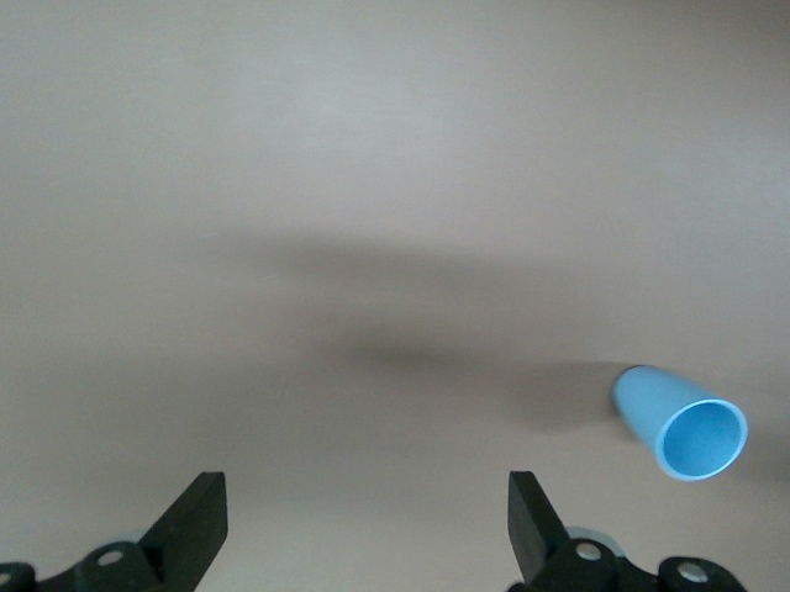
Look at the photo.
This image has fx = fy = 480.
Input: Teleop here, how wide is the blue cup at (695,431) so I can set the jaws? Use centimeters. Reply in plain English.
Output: The width across the blue cup at (695,431) works out to 6.9 centimeters.
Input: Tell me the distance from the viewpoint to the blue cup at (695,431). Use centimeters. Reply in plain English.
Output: The z-distance from the camera to the blue cup at (695,431) is 41.9 centimeters.
